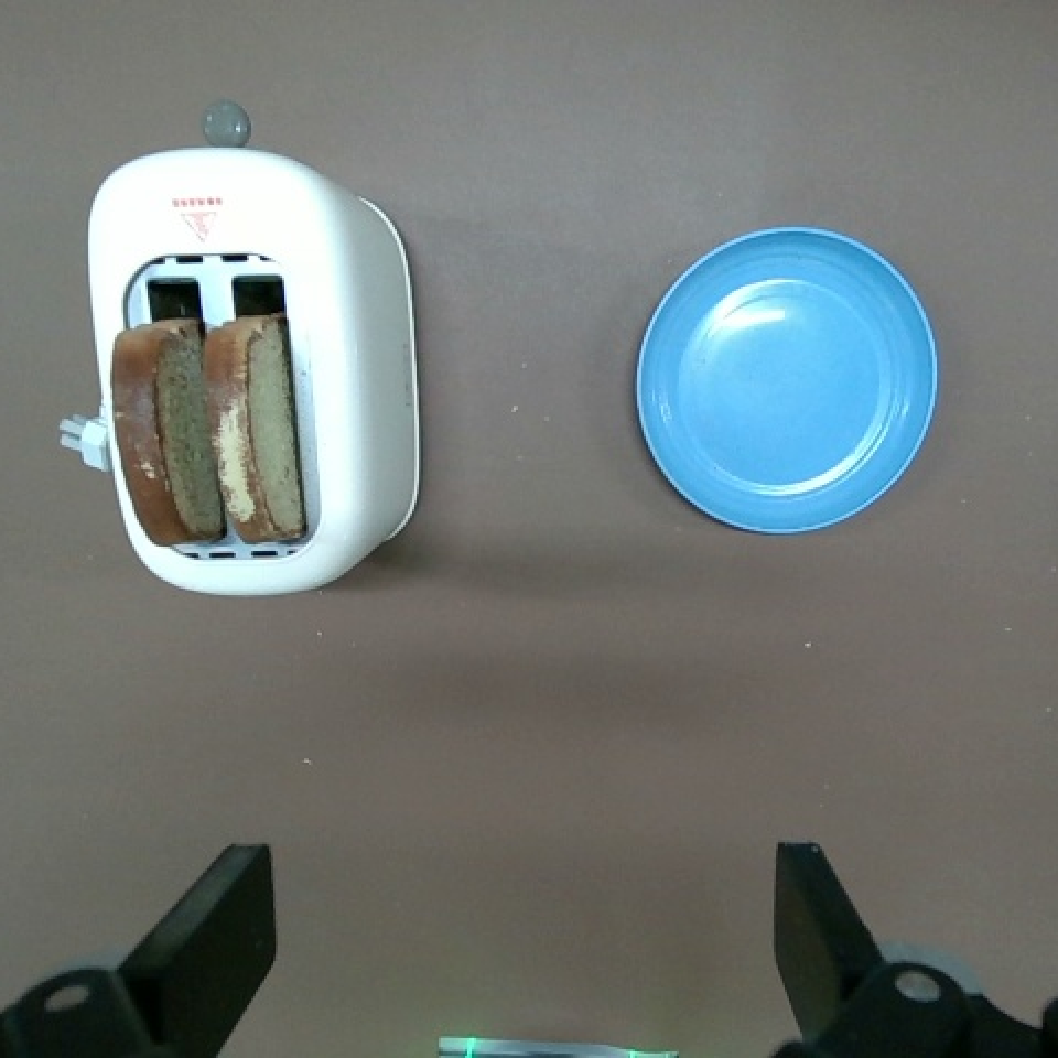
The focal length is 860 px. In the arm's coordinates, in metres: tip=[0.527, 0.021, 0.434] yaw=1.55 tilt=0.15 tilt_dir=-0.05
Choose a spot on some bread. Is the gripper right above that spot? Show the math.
Bread: pixel (247, 351)
Going straight down, the gripper lands at: (567, 481)
Offset right in the picture ≈ -0.134 m
Offset up in the picture ≈ 0.095 m
Picture right, in the arm's axes = (cos(yaw), sin(yaw)) = (cos(1.55), sin(1.55)) = (0.021, 1.000)
Picture up, in the arm's axes = (-sin(yaw), cos(yaw)) = (-1.000, 0.021)
Move = offset right × picture right + offset up × picture up = -0.134 × (0.021, 1.000) + 0.095 × (-1.000, 0.021) = (-0.098, -0.132) m
New position = tip + move = (0.527, 0.021) + (-0.098, -0.132) = (0.429, -0.111) m
Length of the move = √((-0.098)² + (-0.132)²) = 0.164 m
Lined up (within 0.02 m)? 0.164 ≥ 0.02, so no
